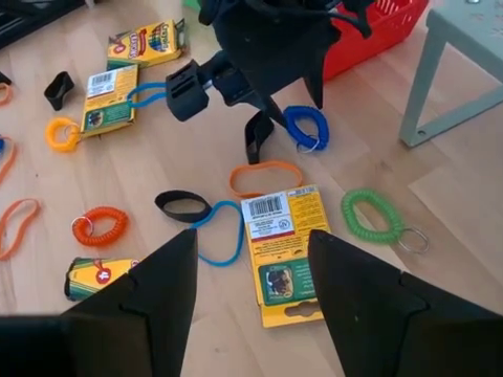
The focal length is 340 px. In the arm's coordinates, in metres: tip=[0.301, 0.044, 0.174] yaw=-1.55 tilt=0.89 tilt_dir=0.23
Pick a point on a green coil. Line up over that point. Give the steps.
Green coil: at (373, 219)
Where the gripper would land: (297, 318)
Gap right in the picture ≈ 0.072 m
Gap up in the picture ≈ 0.080 m
Picture right, in the arm's axes = (cos(yaw), sin(yaw)) = (cos(-1.55), sin(-1.55)) = (0.021, -1.000)
Picture up, in the arm's axes = (-sin(yaw), cos(yaw)) = (1.000, 0.021)
Move = gap right × picture right + gap up × picture up = 0.072 × (0.021, -1.000) + 0.080 × (1.000, 0.021) = (0.082, -0.070) m
Goal = tip + move = (0.301, 0.044) + (0.082, -0.070) = (0.383, -0.026) m
Distance to move = √(0.082² + (-0.070)²) = 0.108 m
Lined up to begin with (within 0.02 m)? 0.108 ≥ 0.02, so no
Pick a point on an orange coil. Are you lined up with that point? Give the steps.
Orange coil: at (100, 227)
Where the gripper would land: (297, 318)
Gap right in the picture ≈ -0.192 m
Gap up in the picture ≈ 0.095 m
Picture right, in the arm's axes = (cos(yaw), sin(yaw)) = (cos(-1.55), sin(-1.55)) = (0.021, -1.000)
Picture up, in the arm's axes = (-sin(yaw), cos(yaw)) = (1.000, 0.021)
Move = gap right × picture right + gap up × picture up = -0.192 × (0.021, -1.000) + 0.095 × (1.000, 0.021) = (0.091, 0.194) m
Goal = tip + move = (0.301, 0.044) + (0.091, 0.194) = (0.392, 0.238) m
Distance to move = √(0.091² + 0.194²) = 0.214 m
Lined up (within 0.02 m)? 0.214 ≥ 0.02, so no
